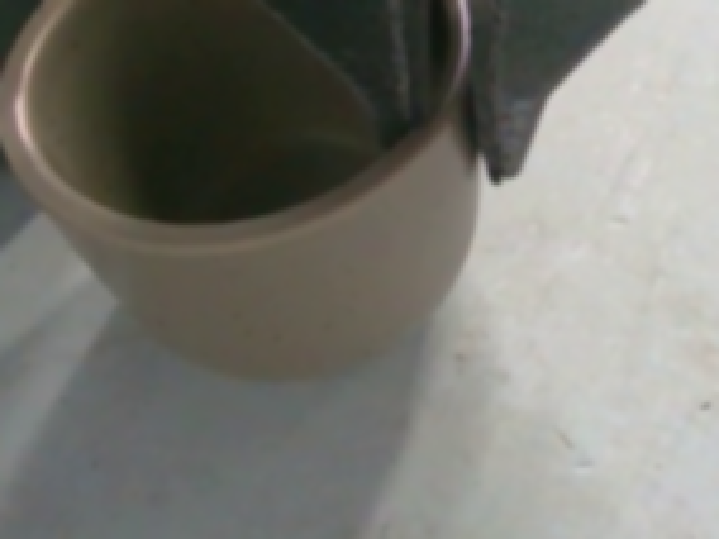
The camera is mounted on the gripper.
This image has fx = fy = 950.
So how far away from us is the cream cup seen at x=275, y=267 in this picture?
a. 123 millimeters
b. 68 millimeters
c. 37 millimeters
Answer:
a
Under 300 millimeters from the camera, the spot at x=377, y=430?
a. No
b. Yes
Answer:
b
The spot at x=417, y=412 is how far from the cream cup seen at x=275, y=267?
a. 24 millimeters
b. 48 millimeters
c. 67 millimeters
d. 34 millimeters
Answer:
b
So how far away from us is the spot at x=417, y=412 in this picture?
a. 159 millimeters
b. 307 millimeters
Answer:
a
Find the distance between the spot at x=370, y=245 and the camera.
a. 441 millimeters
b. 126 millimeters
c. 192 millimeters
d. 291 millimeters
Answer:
b
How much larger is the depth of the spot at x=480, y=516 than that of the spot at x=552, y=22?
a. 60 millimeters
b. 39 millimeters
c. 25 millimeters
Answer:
a
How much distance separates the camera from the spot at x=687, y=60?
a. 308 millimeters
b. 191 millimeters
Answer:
b
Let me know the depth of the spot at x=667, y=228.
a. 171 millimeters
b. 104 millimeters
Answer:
a
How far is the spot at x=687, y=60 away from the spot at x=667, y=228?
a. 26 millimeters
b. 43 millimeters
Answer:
b
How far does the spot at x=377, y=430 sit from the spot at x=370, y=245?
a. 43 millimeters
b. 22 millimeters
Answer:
a
